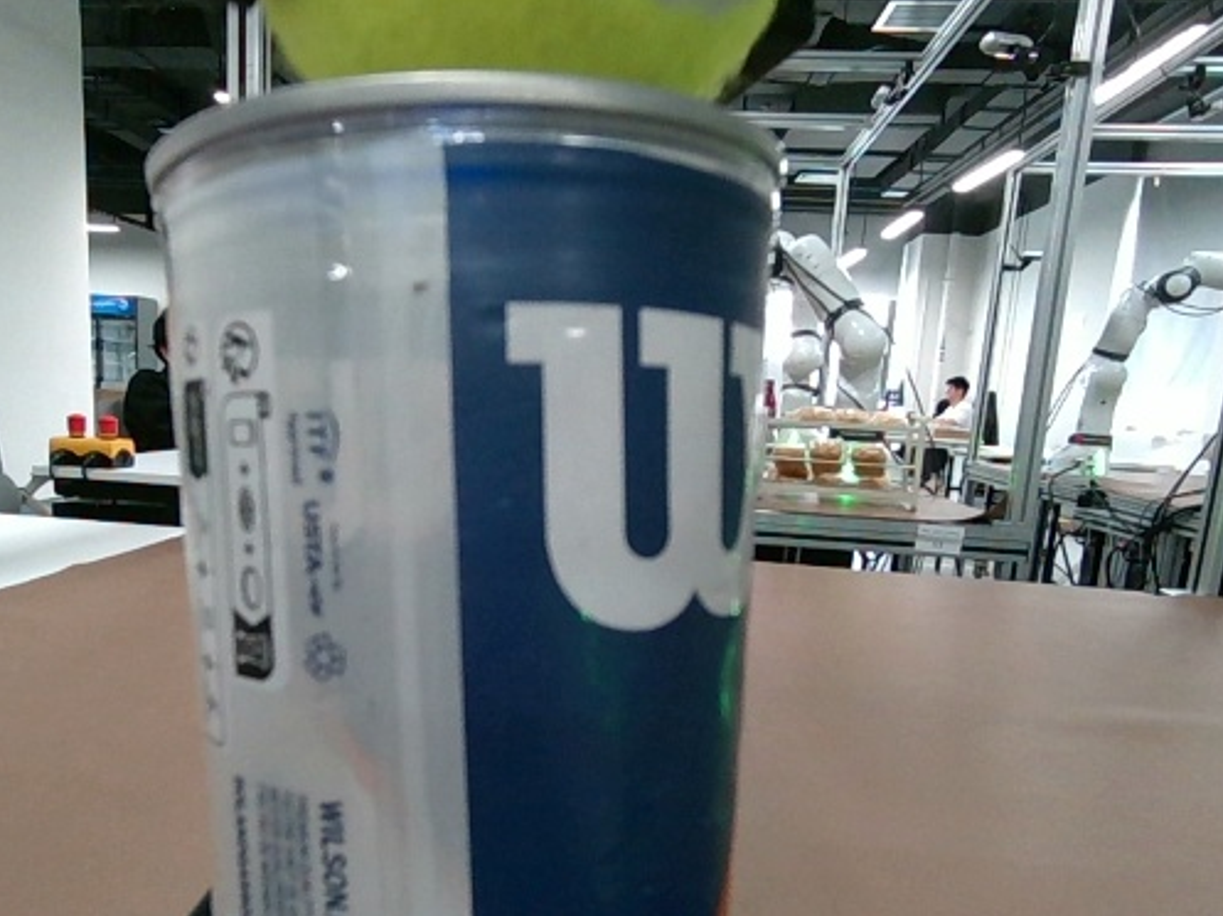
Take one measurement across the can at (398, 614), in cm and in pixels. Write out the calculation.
Physical span ≈ 5.8 cm
Edge pixels: (195, 614), (746, 614)
Apparent span = 746 − 195 = 551 px
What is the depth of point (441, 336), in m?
0.084
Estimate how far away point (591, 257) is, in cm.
8.4
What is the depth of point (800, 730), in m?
0.559
